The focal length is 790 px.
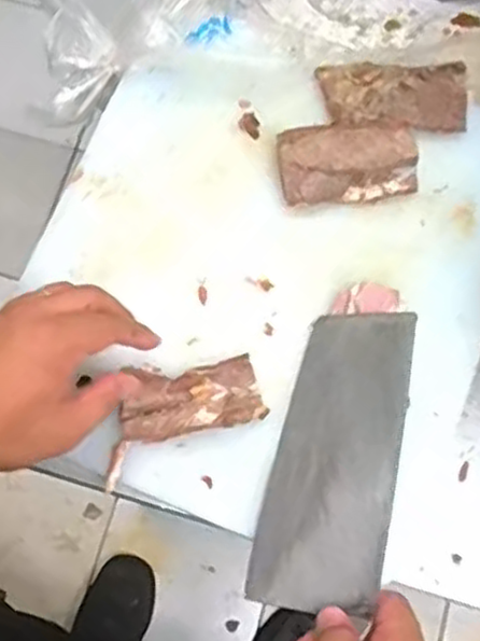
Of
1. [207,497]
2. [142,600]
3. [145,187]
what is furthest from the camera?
[142,600]

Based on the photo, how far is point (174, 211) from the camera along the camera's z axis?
62.4 cm

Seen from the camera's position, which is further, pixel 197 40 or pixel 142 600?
pixel 142 600

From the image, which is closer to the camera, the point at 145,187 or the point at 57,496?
the point at 145,187

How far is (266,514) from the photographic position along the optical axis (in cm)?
55.5

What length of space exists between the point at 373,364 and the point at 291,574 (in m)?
0.156

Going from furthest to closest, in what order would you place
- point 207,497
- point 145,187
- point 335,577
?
point 145,187
point 207,497
point 335,577

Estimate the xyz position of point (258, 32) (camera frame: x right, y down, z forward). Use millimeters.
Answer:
(15, -241, 669)

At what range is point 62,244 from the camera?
0.611 metres

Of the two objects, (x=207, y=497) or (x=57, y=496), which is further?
(x=57, y=496)

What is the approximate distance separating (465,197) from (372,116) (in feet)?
0.322

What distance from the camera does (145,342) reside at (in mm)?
535

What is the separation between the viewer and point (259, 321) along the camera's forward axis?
602mm

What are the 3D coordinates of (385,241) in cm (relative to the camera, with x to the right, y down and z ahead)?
(11.3, -6.1, 62.6)

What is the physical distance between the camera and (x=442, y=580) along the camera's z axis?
580mm

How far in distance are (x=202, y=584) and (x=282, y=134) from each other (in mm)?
959

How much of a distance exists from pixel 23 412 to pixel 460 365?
0.325 metres

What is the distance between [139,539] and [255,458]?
88.2 cm

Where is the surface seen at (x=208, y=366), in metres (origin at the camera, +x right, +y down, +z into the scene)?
(-0.024, 0.034, 0.581)

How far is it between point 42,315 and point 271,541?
0.724ft

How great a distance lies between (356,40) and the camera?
70.9 cm

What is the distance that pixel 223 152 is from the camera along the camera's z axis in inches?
25.17

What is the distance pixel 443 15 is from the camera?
72.0 cm
